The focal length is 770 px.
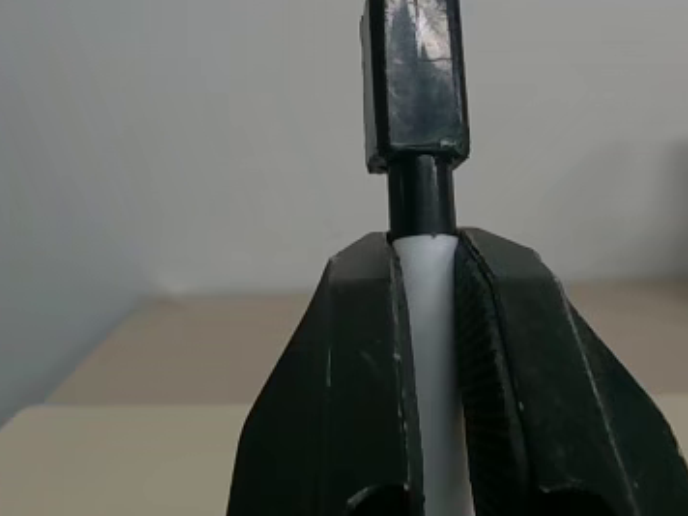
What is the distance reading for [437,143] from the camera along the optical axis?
10.0 cm

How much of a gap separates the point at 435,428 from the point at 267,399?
29mm

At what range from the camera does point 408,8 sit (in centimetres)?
10.5

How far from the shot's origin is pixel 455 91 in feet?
0.336

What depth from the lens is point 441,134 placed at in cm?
10.1

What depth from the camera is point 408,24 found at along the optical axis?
0.342ft

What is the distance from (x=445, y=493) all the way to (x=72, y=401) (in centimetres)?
43.4

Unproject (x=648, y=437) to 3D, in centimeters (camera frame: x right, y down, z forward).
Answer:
(2.6, 1.5, 6.5)

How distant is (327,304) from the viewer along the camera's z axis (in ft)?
0.259

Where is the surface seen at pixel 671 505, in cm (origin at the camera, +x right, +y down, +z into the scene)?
(2.5, 1.9, 6.1)

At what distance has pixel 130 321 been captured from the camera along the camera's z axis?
0.605m

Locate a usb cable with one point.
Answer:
(412, 82)

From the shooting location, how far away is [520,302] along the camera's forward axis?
7.7cm
